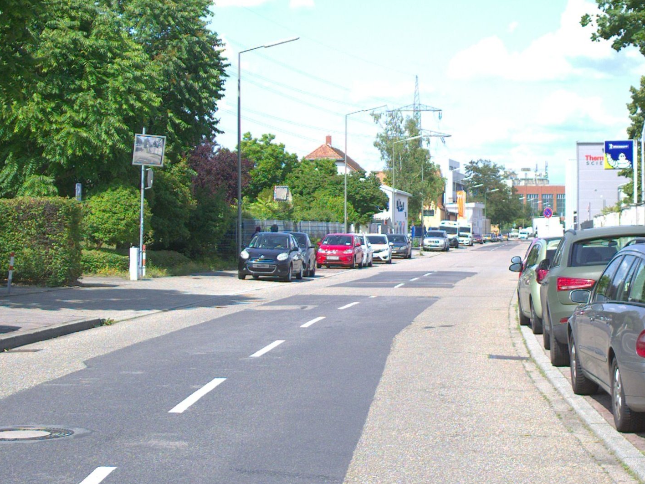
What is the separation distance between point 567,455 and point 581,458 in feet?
0.40

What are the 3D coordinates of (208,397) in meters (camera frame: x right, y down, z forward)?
(-1.05, 1.43, 14.46)

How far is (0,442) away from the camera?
11135 millimetres

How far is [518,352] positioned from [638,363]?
9.40 metres

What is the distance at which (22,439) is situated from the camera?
11486 millimetres

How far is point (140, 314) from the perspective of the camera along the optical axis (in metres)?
29.7

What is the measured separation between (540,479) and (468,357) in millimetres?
9733

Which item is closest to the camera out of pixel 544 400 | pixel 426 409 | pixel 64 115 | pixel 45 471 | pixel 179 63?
pixel 45 471

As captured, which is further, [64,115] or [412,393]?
[64,115]

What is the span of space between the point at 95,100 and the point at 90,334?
24261 millimetres

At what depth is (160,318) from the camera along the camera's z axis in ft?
93.0

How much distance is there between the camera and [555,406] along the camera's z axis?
14.6m

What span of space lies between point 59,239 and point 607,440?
2834cm

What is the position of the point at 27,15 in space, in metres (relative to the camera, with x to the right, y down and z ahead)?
(-5.38, -4.10, 28.40)

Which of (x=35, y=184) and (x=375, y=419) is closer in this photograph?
(x=375, y=419)

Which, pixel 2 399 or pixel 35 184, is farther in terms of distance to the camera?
pixel 35 184

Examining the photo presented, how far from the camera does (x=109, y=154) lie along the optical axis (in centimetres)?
4757

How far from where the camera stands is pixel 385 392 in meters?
15.1

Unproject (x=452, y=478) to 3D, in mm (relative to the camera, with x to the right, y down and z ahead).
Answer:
(850, 1534, 10202)

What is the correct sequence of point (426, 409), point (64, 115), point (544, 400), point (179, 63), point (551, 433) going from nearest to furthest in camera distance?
point (551, 433)
point (426, 409)
point (544, 400)
point (64, 115)
point (179, 63)

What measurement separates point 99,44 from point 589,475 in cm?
3876

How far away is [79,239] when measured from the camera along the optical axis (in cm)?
3882

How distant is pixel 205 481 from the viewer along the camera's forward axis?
9623 millimetres
